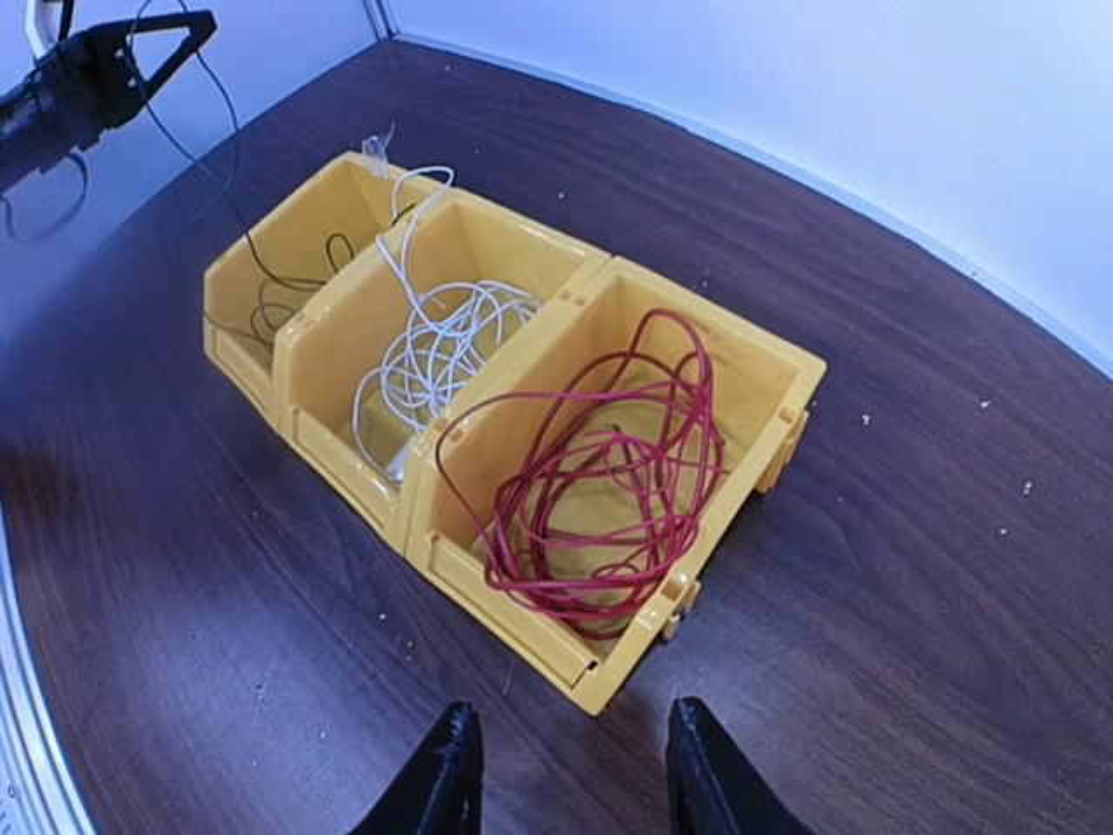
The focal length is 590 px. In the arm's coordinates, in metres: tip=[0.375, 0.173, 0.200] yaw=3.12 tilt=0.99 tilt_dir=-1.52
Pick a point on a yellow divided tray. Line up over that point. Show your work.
Yellow divided tray: at (597, 296)
Where the gripper would land: (623, 742)
Offset right in the image ~ 0.003 m
Offset up in the image ~ 0.195 m
Image right, in the arm's axes = (cos(yaw), sin(yaw)) = (cos(3.12), sin(3.12)) = (-1.000, 0.022)
Image up, in the arm's axes = (-sin(yaw), cos(yaw)) = (-0.022, -1.000)
Move = offset right * image right + offset up * image up = 0.003 * (-1.000, 0.022) + 0.195 * (-0.022, -1.000) = (-0.007, -0.195) m
New position = tip + move = (0.375, 0.173) + (-0.007, -0.195) = (0.368, -0.022) m
Distance to move = sqrt((-0.007)**2 + (-0.195)**2) = 0.195 m
Lined up before the move (within 0.02 m)? 0.195 >= 0.02, so no
